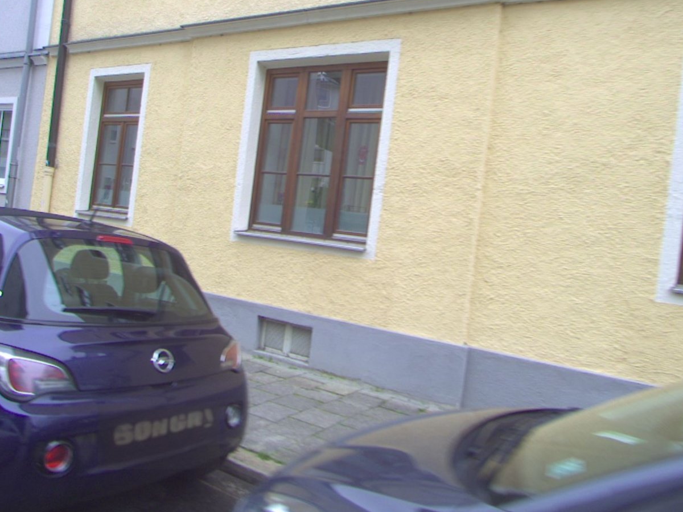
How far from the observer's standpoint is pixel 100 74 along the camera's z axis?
8.42 metres

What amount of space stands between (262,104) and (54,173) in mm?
4118

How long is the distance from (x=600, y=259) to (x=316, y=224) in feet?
9.98

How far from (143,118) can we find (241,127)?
6.18 feet

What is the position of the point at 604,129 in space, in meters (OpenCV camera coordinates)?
(2.25, -1.04, 4.78)

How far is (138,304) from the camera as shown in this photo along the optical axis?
3.81 meters

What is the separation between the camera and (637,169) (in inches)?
183

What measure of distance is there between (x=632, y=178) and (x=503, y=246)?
1194 millimetres

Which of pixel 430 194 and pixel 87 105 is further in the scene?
pixel 87 105

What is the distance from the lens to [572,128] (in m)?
4.91

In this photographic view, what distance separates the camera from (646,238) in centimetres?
459

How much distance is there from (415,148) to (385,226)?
0.81 metres

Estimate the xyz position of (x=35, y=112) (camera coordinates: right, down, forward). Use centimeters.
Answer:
(-504, -227, 926)

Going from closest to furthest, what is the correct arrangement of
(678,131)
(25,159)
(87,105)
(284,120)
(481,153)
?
(678,131) < (481,153) < (284,120) < (87,105) < (25,159)

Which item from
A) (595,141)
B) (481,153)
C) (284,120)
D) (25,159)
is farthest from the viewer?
(25,159)

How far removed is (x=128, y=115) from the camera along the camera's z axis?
829 centimetres

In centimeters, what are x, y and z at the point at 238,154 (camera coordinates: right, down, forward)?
(-125, -119, 680)

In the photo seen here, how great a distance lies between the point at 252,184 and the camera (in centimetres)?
683

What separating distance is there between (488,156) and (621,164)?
44.3 inches

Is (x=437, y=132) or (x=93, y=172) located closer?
(x=437, y=132)

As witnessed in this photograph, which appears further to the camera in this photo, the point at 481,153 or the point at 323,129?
the point at 323,129

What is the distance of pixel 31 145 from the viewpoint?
9236mm

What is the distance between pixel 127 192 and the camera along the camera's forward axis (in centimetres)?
876
